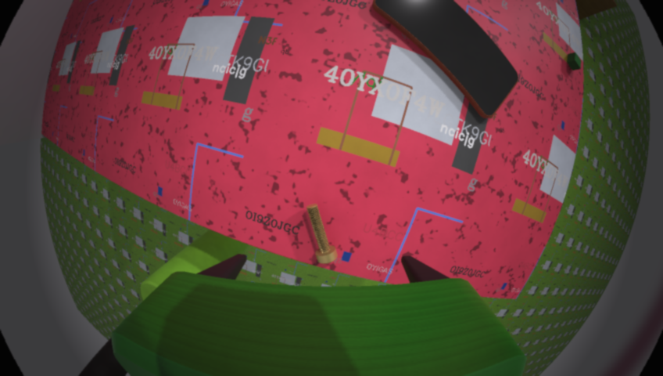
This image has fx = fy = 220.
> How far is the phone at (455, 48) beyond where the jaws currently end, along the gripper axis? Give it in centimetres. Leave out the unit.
5.0
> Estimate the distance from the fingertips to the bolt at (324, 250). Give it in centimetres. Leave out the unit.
5.0
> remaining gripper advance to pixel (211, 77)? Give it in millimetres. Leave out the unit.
64
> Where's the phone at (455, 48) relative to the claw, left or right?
right
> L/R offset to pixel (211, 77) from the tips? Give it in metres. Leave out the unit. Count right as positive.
-0.111
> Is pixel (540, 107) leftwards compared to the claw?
No.
